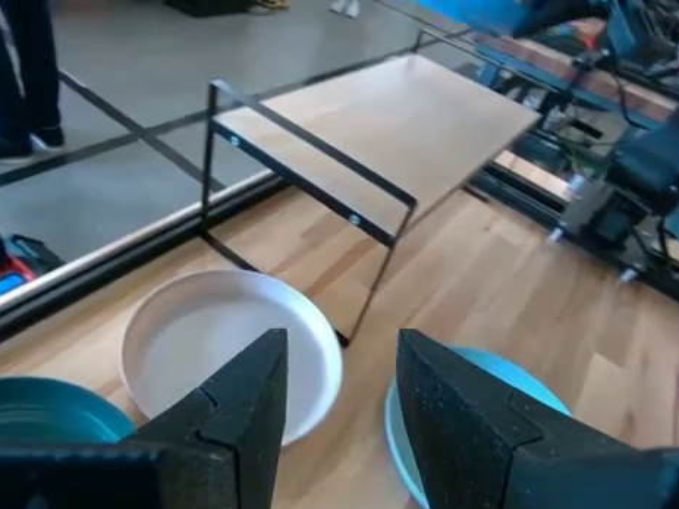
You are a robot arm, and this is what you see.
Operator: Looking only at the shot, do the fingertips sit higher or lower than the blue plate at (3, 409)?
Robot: higher
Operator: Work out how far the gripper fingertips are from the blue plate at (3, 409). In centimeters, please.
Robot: 32.7 cm
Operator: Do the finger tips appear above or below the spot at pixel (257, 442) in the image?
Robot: above
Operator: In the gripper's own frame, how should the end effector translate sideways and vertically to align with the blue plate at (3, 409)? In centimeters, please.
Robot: 22.5 cm to the left, 15.3 cm down
